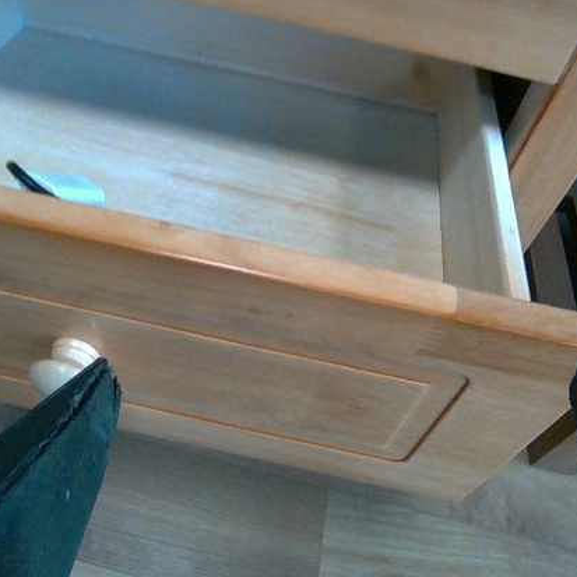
The drawer at pixel <257, 264> is to the right of the end effector, true? (yes/no) No.
what's the forward distance to the drawer at pixel <257, 264> from the fingertips along the tool axis Approximately 0.080 m.
